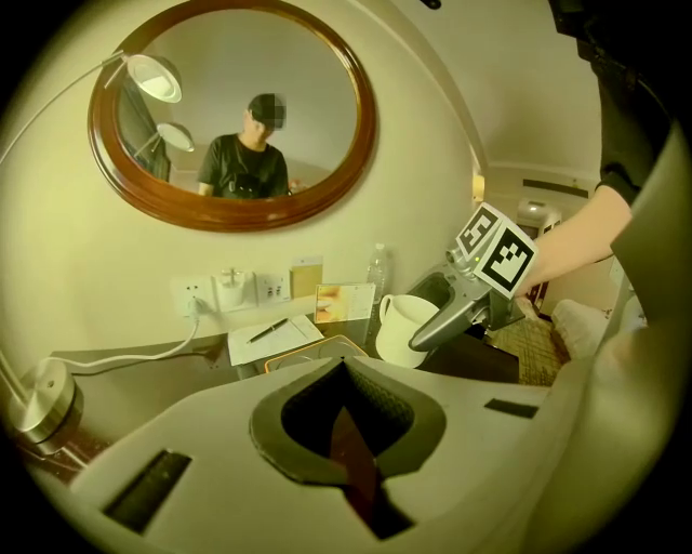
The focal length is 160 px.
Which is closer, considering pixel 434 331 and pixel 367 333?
pixel 434 331

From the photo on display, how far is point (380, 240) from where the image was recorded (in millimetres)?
623

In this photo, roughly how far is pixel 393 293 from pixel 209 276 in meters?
0.738

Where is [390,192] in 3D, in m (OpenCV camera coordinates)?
(0.199, -0.327, 0.601)

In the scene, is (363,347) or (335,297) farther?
(335,297)

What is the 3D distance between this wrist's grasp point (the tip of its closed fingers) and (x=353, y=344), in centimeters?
25.0

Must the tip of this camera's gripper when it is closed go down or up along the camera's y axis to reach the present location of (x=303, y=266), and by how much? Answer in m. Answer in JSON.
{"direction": "up", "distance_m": 0.072}

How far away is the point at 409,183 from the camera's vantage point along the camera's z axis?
66.5cm

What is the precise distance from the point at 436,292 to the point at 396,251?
49.7 centimetres

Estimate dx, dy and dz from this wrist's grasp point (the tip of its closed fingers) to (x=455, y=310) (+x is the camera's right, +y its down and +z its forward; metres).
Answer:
(0.121, -0.012, 0.049)

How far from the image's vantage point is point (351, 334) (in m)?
0.404

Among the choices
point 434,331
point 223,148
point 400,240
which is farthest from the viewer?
point 400,240

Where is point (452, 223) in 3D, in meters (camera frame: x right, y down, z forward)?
(0.932, -0.420, 1.182)

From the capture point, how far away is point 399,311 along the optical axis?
247mm

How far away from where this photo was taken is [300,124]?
322 mm

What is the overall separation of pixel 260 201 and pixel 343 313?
1.158 feet

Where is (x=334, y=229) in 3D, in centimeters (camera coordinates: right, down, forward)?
(-2.0, -13.1, 48.1)

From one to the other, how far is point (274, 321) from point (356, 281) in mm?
312

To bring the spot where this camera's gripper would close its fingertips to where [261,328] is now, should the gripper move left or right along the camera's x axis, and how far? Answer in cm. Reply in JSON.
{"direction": "left", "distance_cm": 20.4}

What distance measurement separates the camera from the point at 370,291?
46.4cm

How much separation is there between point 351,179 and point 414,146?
1.657 ft

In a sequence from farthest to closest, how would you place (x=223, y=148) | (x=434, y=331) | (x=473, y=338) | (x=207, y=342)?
1. (x=473, y=338)
2. (x=207, y=342)
3. (x=223, y=148)
4. (x=434, y=331)

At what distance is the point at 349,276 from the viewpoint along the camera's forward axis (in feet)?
1.854

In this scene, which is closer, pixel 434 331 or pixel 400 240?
pixel 434 331

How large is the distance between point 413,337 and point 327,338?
247 millimetres

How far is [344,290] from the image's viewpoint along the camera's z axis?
0.436 meters

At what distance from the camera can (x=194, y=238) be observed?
0.868 ft
